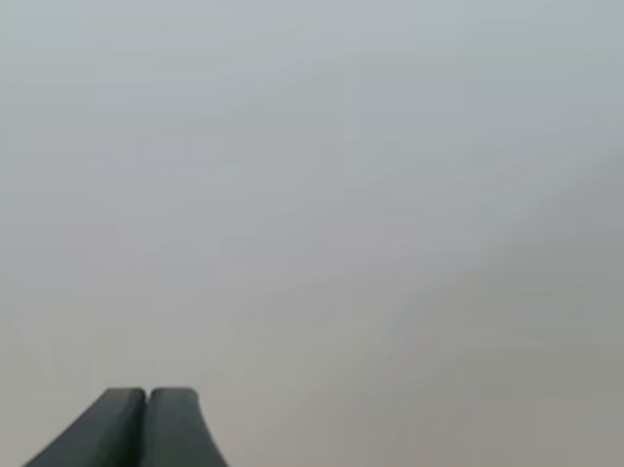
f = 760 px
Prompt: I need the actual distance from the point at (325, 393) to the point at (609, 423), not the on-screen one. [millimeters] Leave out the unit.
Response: 204

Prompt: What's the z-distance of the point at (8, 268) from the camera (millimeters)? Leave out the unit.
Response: 483

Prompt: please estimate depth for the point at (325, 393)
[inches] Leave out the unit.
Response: 20.9

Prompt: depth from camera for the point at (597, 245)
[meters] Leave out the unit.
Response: 0.531

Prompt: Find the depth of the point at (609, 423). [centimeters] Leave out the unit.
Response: 56.2

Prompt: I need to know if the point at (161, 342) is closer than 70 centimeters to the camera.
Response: yes

